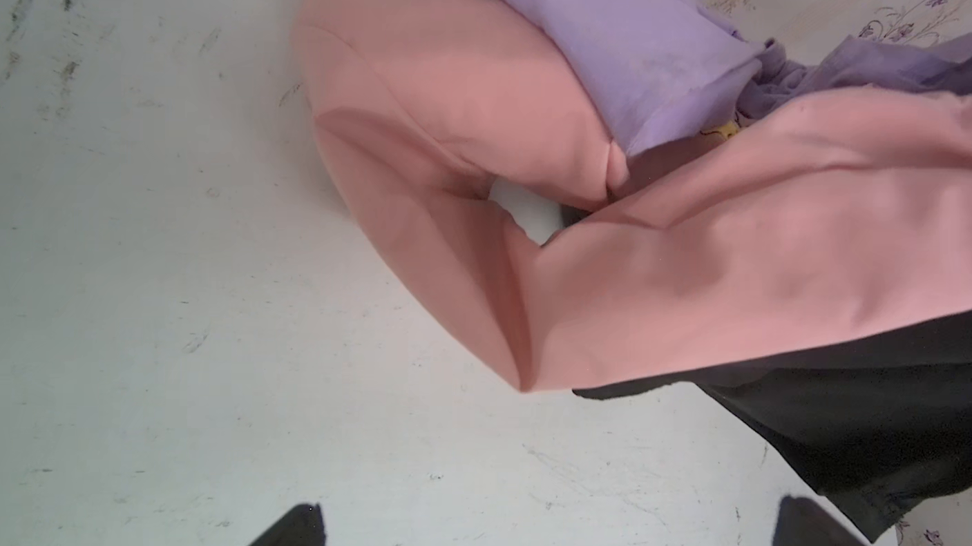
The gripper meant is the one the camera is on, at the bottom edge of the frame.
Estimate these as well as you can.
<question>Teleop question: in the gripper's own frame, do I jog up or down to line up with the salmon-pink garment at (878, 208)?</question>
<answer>up</answer>
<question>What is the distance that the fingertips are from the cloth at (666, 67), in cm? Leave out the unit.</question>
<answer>15.4</answer>
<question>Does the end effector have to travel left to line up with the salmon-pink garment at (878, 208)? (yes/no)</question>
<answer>No</answer>
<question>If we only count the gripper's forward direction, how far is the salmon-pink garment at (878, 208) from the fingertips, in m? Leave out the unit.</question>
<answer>0.084</answer>
